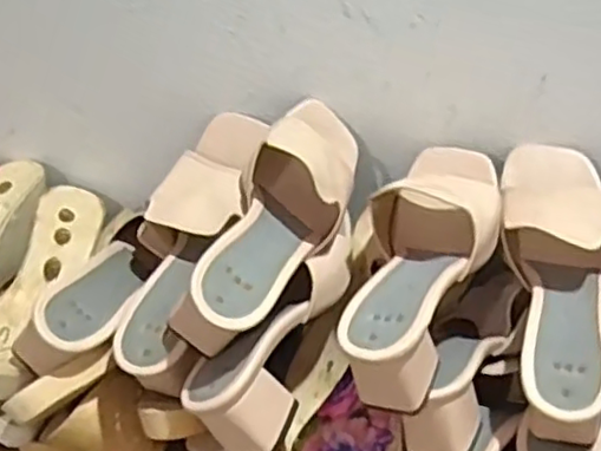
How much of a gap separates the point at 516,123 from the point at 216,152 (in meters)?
0.255

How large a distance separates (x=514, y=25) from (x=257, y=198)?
234 millimetres

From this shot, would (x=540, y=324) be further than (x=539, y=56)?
No

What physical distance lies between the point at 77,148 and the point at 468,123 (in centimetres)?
36.3

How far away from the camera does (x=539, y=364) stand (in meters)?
0.514

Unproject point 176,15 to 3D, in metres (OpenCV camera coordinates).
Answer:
(-0.102, -0.172, 0.615)

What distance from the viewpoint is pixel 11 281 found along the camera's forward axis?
666 millimetres

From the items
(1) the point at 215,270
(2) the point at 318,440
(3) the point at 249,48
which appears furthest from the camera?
(3) the point at 249,48

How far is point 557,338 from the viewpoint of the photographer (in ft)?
1.709

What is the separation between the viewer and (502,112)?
0.616 meters

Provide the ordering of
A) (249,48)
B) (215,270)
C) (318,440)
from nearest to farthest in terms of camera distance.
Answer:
(215,270)
(318,440)
(249,48)

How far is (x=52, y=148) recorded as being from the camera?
28.42 inches

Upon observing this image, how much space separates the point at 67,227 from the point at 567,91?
1.469 feet

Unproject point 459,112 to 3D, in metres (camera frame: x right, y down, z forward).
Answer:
(0.130, -0.092, 0.622)

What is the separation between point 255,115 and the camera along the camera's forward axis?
661mm

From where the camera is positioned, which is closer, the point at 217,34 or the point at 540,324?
the point at 540,324

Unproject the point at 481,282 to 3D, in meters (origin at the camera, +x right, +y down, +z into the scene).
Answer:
(0.166, 0.053, 0.699)

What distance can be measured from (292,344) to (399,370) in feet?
0.580

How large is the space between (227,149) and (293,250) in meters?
0.165

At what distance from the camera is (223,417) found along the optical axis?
496 mm

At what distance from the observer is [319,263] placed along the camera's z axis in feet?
1.865

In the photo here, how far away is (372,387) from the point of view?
0.488 metres

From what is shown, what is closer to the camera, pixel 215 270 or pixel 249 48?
pixel 215 270
